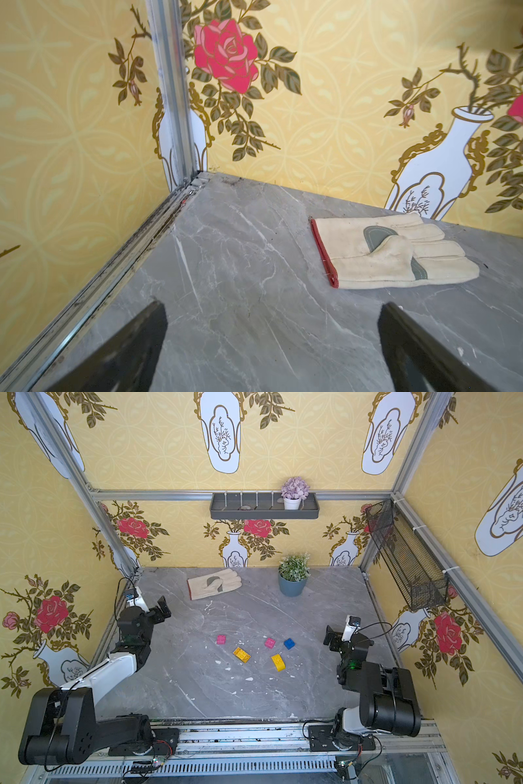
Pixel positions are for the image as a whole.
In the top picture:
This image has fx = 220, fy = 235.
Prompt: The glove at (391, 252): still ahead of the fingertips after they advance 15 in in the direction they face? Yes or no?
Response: no

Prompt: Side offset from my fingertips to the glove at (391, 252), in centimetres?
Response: right by 19.7

